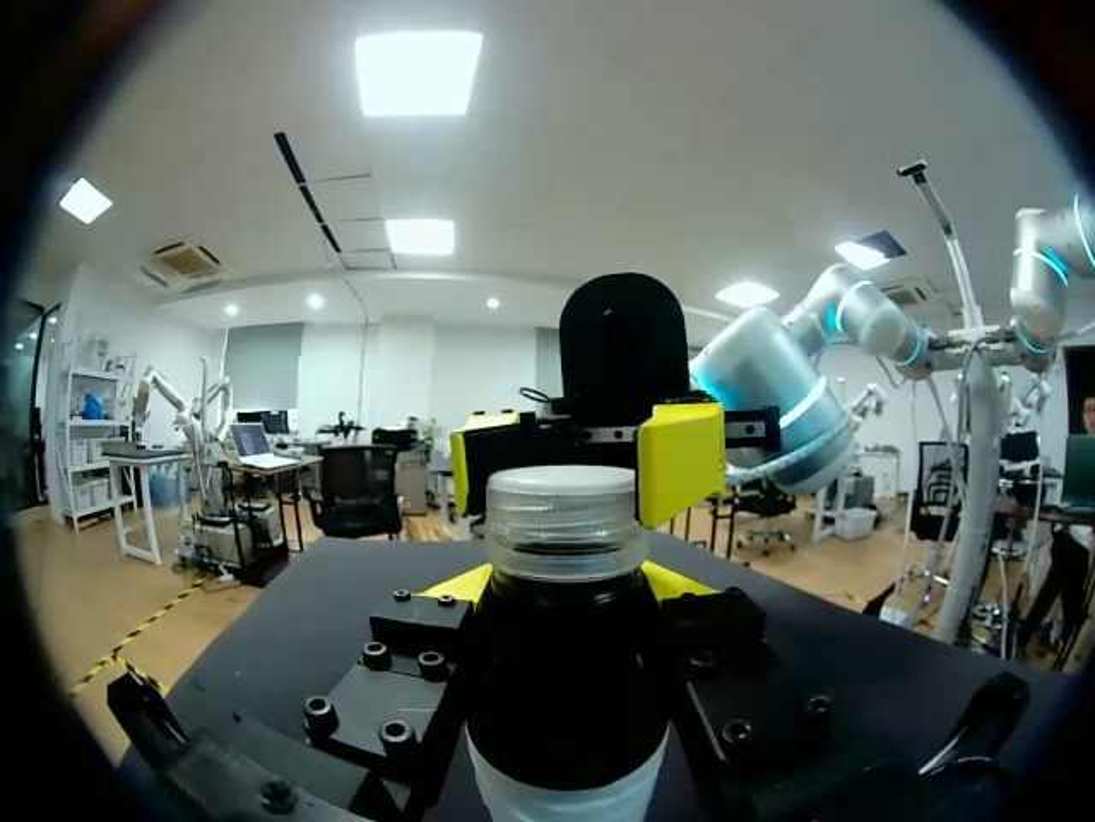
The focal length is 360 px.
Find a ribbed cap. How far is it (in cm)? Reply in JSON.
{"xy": [565, 519], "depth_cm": 8.4}
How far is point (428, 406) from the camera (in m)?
3.378
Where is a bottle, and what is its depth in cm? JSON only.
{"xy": [565, 685], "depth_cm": 7.4}
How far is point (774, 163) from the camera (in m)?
1.278
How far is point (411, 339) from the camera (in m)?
3.351
